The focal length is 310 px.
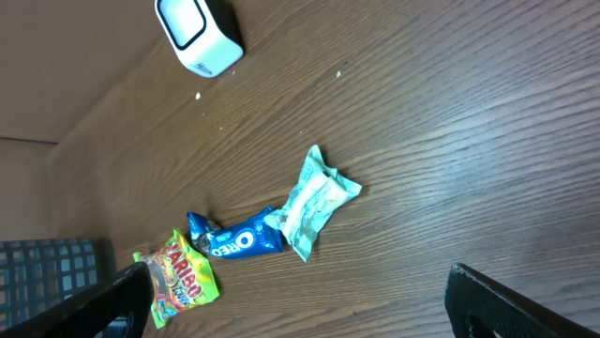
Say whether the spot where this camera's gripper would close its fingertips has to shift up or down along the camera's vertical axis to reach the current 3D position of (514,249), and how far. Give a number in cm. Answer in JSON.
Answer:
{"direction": "down", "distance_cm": 3.8}

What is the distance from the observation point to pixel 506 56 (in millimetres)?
277

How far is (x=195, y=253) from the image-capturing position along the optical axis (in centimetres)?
49.5

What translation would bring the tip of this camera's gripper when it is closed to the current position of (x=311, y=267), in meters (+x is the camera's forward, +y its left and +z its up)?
(0.294, -0.019, -0.092)

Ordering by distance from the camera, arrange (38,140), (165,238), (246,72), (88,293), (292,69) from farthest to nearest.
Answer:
(38,140) → (165,238) → (246,72) → (292,69) → (88,293)

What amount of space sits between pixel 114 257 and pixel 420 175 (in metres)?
0.685

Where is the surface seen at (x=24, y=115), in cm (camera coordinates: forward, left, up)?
(76.0, 68.7, 13.0)

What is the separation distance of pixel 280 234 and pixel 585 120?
0.329 metres

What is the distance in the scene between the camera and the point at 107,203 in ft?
2.332

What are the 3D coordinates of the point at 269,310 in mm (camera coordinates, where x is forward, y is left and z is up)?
(426, 39, -201)

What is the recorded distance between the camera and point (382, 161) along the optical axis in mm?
341

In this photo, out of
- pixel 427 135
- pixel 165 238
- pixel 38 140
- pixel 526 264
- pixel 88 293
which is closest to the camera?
pixel 88 293

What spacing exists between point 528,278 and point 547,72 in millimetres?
179

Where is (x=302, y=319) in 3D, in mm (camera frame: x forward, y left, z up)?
(395, -7, -198)

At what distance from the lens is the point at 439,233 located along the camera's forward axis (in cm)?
30.5

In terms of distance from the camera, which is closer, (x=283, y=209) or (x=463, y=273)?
(x=463, y=273)

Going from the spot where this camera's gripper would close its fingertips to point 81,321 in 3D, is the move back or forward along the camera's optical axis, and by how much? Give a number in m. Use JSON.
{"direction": "back", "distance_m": 0.030}

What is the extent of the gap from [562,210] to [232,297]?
423 millimetres

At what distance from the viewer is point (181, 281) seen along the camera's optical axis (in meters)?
0.493

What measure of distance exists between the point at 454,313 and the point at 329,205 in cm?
25.2

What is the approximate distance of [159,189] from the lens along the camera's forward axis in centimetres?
58.8

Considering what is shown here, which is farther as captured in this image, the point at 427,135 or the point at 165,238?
the point at 165,238

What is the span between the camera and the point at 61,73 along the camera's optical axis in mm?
643

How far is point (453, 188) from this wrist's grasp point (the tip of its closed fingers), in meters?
0.256

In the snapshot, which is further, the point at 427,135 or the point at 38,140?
the point at 38,140

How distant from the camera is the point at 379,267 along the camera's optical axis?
1.113 ft

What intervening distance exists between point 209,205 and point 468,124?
0.390 meters
